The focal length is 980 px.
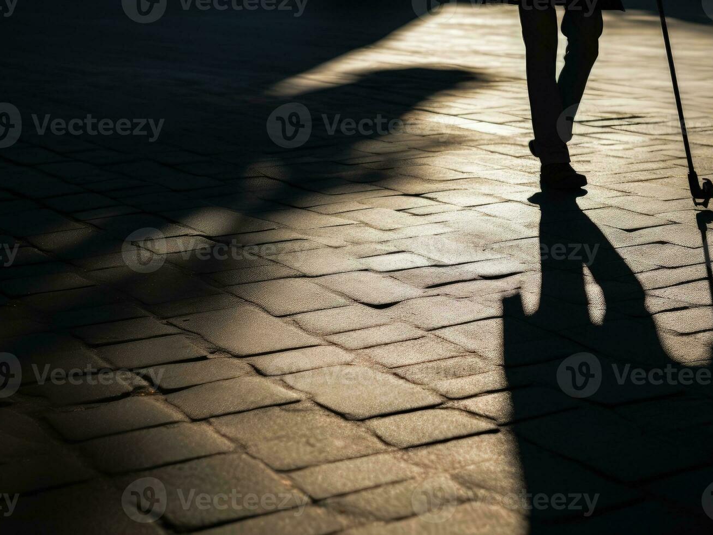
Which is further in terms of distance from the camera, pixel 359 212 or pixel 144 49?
pixel 144 49

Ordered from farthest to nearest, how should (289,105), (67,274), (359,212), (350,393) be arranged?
1. (289,105)
2. (359,212)
3. (67,274)
4. (350,393)

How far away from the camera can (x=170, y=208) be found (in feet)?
16.1

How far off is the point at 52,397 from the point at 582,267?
83.9 inches

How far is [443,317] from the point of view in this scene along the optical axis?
132 inches

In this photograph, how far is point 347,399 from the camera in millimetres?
2733

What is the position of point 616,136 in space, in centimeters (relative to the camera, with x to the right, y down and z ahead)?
(179, -90, 668)

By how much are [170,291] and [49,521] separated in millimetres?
1584

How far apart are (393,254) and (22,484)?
207cm

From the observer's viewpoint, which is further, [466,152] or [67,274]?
[466,152]

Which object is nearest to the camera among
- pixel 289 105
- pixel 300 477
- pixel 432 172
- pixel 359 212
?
pixel 300 477

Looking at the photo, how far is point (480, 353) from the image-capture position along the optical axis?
10.0 feet

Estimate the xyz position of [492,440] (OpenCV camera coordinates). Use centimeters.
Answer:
(34, 44, 248)

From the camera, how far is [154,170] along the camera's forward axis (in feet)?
18.8

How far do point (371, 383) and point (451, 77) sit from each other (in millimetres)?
7286

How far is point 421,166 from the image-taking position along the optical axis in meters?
5.81

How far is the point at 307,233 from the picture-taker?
14.6 feet

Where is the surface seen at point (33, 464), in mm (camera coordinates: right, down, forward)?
(-778, 474, 2407)

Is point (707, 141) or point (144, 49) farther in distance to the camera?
point (144, 49)

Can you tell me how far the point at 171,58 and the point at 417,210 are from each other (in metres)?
6.92

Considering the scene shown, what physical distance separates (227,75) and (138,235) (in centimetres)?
552

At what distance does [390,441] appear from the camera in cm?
249

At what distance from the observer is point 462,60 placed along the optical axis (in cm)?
1115
